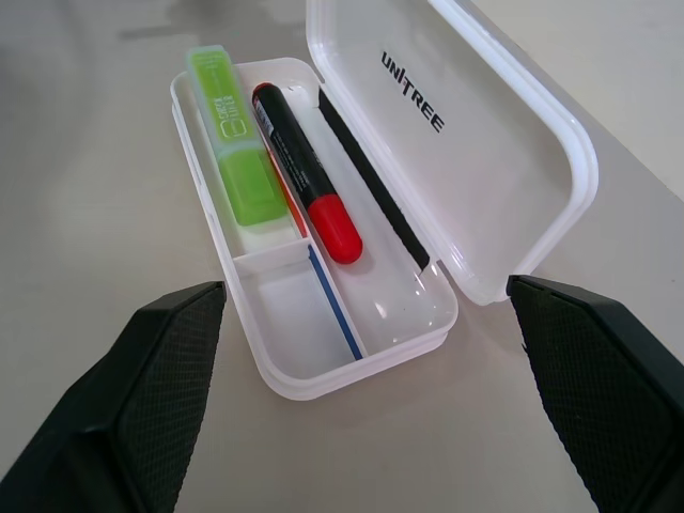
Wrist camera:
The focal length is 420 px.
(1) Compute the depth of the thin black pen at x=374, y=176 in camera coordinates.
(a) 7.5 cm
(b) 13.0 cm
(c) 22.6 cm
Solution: c
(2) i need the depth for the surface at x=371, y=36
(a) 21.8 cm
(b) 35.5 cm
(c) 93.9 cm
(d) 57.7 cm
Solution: a
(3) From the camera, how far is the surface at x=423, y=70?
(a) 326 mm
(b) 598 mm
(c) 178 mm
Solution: c
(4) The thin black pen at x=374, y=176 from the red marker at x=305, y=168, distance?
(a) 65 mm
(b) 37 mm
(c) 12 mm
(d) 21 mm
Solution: b
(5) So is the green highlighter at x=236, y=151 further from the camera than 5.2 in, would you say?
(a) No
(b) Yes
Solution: b
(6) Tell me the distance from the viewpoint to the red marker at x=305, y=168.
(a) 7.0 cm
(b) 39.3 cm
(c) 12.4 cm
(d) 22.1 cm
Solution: d
